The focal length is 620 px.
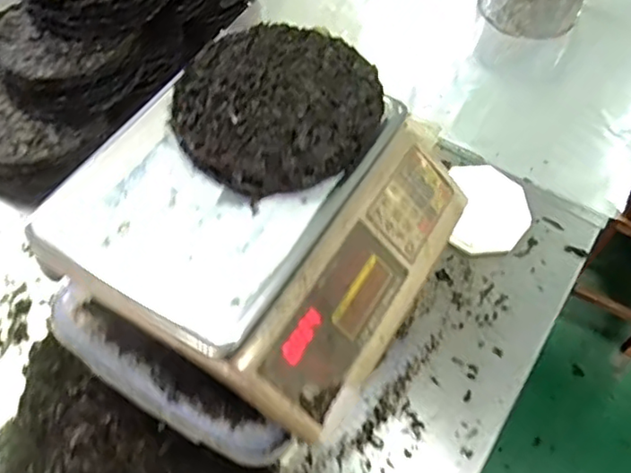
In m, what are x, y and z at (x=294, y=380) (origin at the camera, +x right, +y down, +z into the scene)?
(-0.018, 0.126, 0.546)

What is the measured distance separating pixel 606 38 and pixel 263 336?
838mm

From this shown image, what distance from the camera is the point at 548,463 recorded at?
1.309 meters

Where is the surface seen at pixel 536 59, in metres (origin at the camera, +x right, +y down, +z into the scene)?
(0.395, -0.316, 1.099)

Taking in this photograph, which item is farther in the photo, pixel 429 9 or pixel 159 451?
pixel 429 9

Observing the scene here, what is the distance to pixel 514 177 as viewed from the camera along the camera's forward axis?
3.046ft

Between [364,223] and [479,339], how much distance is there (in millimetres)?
292

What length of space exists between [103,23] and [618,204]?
0.794 metres

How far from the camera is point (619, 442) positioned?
1.323 m

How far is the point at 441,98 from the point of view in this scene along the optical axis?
1021 mm

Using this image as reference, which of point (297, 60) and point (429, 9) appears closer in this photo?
point (297, 60)

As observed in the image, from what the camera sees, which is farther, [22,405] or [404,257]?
[22,405]

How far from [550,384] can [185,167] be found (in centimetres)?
108.9

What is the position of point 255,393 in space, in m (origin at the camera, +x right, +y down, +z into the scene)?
(-0.051, 0.135, 0.532)

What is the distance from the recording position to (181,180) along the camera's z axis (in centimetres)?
58.8

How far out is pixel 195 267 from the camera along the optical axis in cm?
54.8

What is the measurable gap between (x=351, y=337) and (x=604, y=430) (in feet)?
3.327

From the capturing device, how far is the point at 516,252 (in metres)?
0.857

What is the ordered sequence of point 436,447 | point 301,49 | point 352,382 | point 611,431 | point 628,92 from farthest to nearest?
point 611,431 → point 628,92 → point 436,447 → point 301,49 → point 352,382

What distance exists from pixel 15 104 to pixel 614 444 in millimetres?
1324

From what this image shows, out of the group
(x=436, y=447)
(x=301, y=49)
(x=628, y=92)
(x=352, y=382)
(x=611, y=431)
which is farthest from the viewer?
(x=611, y=431)

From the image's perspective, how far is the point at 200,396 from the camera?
59.6 cm

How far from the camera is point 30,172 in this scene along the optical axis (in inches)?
34.02
